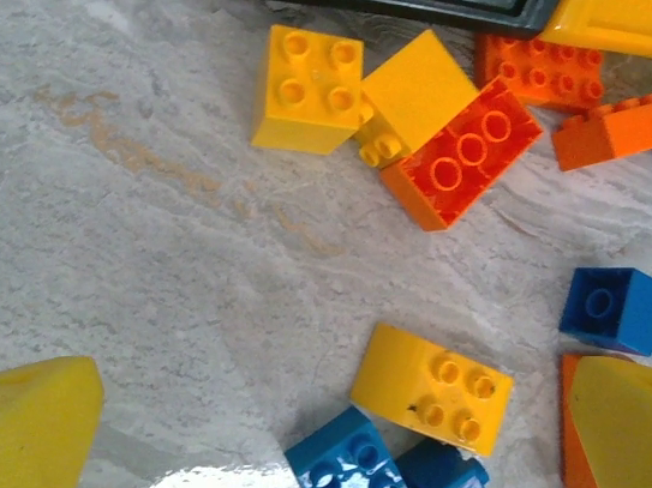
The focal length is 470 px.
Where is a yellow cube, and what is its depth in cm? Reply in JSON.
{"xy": [420, 89], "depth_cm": 17.2}
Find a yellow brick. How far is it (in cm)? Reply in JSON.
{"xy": [417, 385], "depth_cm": 17.2}
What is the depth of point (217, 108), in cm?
18.2
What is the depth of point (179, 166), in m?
0.175
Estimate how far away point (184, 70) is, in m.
0.180
